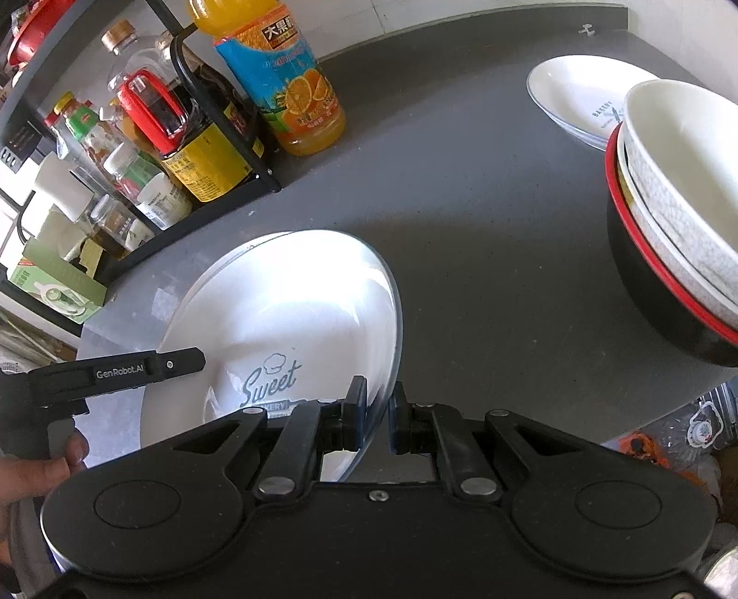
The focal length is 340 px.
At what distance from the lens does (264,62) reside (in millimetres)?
244

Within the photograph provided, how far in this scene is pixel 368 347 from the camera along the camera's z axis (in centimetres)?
17.3

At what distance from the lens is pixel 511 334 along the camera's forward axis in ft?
0.66

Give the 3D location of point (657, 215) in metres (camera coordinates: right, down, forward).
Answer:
(0.113, -0.036, 0.101)

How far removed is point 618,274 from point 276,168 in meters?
0.36

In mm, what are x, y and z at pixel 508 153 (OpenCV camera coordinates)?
(114, -132, 264)

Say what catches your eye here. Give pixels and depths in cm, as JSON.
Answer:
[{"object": "juice bottle", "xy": [286, 88], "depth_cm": 27.3}, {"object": "white plate", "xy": [286, 332], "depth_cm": 20.8}]

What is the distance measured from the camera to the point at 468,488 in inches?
2.15

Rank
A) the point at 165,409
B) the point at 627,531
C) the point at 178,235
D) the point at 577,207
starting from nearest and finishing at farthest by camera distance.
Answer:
the point at 627,531, the point at 165,409, the point at 577,207, the point at 178,235

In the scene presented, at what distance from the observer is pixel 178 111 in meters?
0.26

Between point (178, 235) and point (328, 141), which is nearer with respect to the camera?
point (328, 141)

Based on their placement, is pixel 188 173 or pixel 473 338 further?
pixel 188 173

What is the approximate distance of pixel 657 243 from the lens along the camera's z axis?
10.4cm

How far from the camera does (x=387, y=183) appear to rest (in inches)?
11.53

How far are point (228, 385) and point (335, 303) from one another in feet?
0.30

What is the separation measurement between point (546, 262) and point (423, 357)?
0.347ft

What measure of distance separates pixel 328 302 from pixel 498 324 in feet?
0.35

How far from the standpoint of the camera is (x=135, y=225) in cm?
36.8
